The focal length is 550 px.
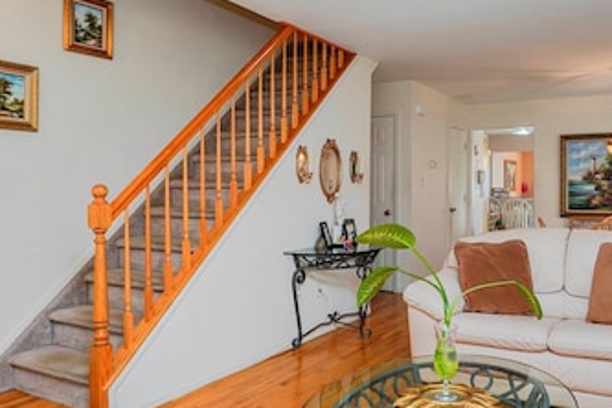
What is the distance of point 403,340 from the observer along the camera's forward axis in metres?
4.14

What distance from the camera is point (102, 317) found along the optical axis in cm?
285

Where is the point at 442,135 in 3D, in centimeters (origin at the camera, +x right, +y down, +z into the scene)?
(171, -85, 657)

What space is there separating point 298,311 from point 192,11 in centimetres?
254

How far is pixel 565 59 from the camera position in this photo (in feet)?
15.0

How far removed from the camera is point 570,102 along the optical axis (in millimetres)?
6424

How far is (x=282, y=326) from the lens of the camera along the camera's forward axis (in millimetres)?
3996

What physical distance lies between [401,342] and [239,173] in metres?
1.77

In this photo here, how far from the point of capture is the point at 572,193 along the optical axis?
6.41m

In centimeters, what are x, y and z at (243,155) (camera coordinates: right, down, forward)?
(-47, -39, 451)

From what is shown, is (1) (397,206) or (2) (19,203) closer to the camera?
(2) (19,203)

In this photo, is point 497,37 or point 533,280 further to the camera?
point 497,37

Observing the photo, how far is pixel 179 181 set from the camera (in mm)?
4571

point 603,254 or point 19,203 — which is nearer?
point 603,254

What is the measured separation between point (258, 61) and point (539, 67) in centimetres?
275

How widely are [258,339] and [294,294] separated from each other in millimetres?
455

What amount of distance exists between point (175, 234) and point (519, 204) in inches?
250

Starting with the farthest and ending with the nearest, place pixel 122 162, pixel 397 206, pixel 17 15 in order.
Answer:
pixel 397 206
pixel 122 162
pixel 17 15

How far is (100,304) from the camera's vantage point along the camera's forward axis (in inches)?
112

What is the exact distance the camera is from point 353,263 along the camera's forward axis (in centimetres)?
438

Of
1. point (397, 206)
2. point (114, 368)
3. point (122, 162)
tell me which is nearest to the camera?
point (114, 368)

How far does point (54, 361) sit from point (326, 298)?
1.95m

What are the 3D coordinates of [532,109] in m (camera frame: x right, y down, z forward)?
(2.95, -1.23, 6.74)
